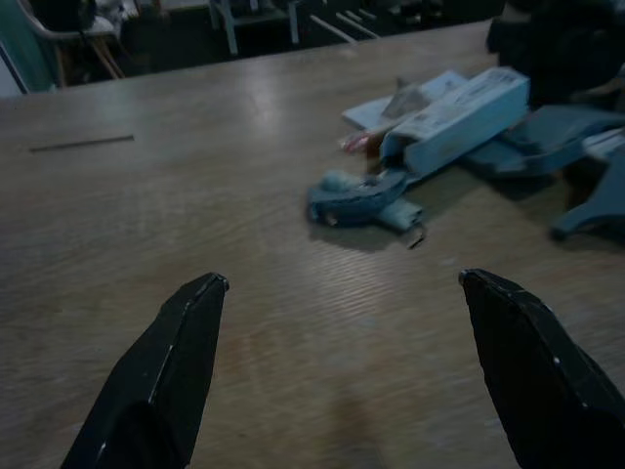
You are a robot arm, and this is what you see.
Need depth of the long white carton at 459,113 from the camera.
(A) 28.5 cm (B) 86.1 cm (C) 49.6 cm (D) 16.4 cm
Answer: (A) 28.5 cm
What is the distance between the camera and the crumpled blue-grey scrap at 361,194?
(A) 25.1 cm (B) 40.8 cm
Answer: (A) 25.1 cm
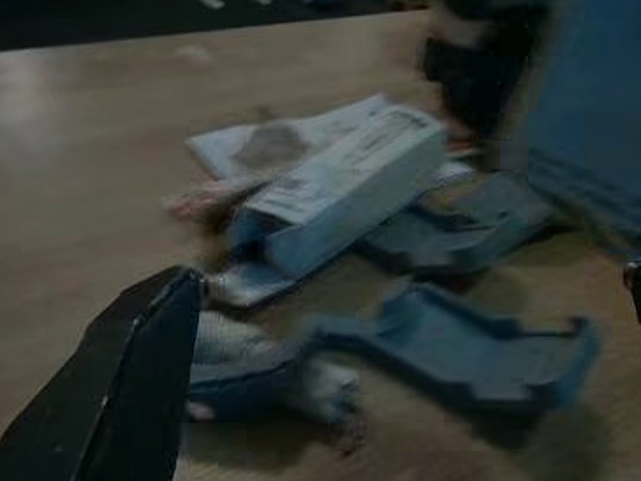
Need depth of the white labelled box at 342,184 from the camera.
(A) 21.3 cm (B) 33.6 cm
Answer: (B) 33.6 cm
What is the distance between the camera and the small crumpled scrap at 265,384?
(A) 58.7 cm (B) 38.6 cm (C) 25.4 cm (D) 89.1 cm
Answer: (C) 25.4 cm
